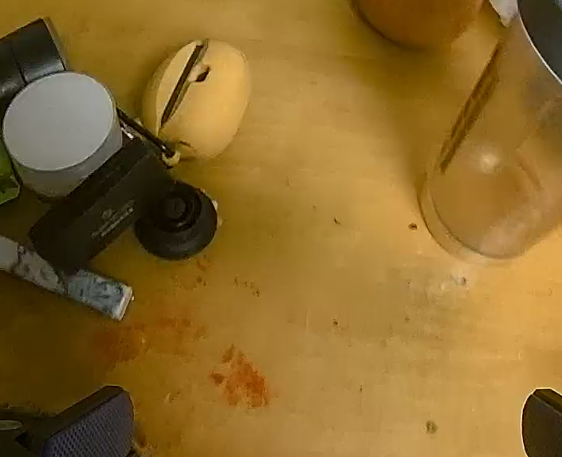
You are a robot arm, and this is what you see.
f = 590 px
I'm checking: the white-lidded jar at 62,135 further than 0.36 m from the camera? Return JSON.
=> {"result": false}
The surface at 313,85 or the marbled bar at 34,265, which one's closer? Return JSON.
=> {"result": "marbled bar at 34,265"}
Estimate the camera's range to the surface at 313,64. Report lengths in metres. Return JSON.
=> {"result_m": 0.337}
what is distance between the marbled bar at 34,265 and the surface at 313,64
Report lengths in metres. Return JSON.
=> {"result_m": 0.189}
Give the depth of the beige wooden holder at 198,97 relative to the camera. Report lengths in metres. Return JSON.
=> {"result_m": 0.280}
